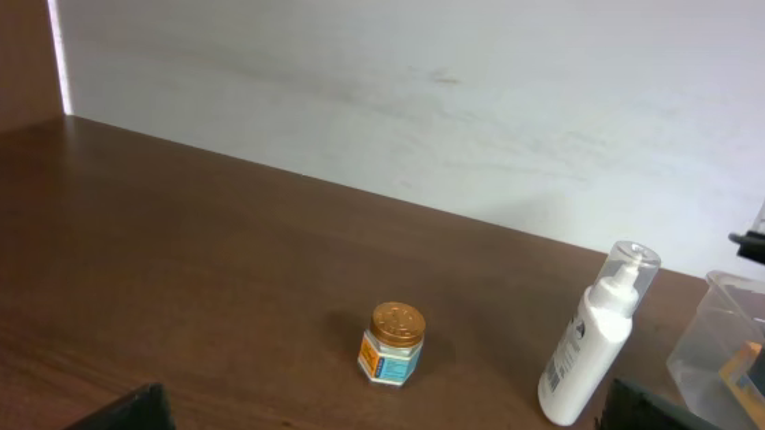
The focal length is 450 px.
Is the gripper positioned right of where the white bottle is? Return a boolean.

false

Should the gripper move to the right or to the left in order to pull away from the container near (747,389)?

left

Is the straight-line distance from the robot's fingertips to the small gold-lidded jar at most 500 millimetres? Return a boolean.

true

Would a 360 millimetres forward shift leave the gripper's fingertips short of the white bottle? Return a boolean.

false

